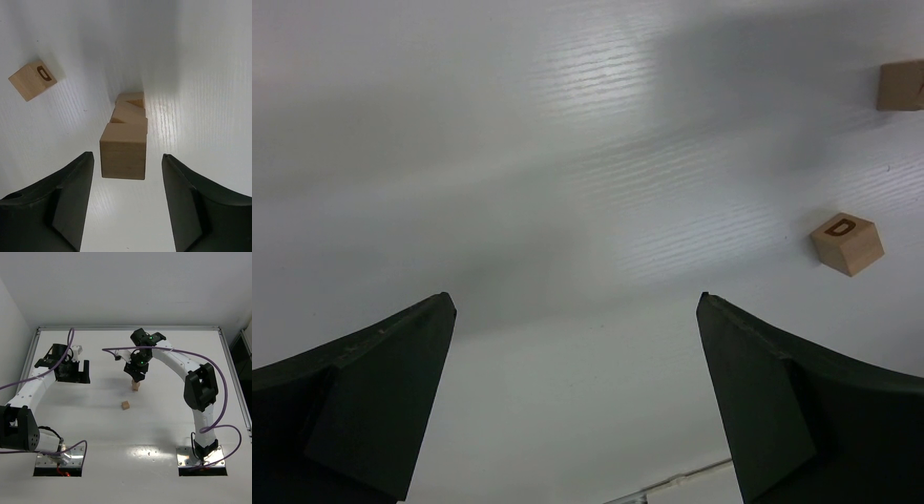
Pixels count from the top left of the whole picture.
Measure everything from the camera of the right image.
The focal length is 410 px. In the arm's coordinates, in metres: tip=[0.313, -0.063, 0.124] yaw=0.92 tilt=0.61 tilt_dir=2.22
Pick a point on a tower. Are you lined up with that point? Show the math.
Tower: pixel (901, 85)
Going straight down, the gripper lands at: (544, 229)
Error right in the picture ≈ 0.230 m
Error up in the picture ≈ 0.088 m
Picture right, in the arm's axes = (cos(yaw), sin(yaw)) = (cos(0.92), sin(0.92)) = (0.606, 0.796)
Picture up, in the arm's axes = (-sin(yaw), cos(yaw)) = (-0.796, 0.606)
Move = error right × picture right + error up × picture up = 0.230 × (0.606, 0.796) + 0.088 × (-0.796, 0.606) = (0.069, 0.236) m
New position = tip + move = (0.313, -0.063) + (0.069, 0.236) = (0.382, 0.173) m
Length of the move = √(0.069² + 0.236²) = 0.246 m
Lined up (within 0.02 m)? 0.246 ≥ 0.02, so no
